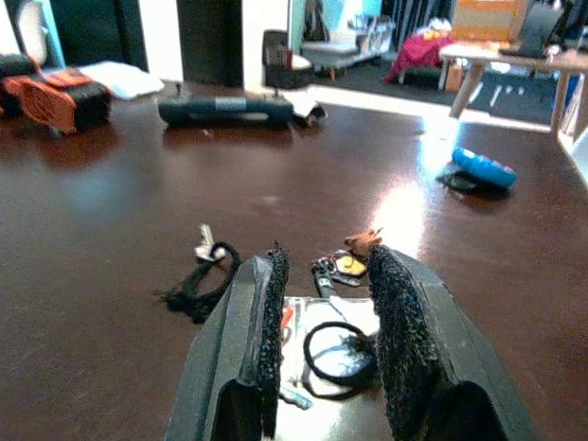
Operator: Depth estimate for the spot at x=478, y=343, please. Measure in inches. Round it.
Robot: 3 in
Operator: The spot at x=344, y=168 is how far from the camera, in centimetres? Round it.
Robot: 41 cm
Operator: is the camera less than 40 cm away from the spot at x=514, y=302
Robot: yes
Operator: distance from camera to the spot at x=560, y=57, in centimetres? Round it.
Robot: 140 cm
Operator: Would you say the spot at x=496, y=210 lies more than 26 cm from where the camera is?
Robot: yes
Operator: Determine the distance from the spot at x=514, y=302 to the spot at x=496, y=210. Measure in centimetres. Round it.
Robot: 13 cm
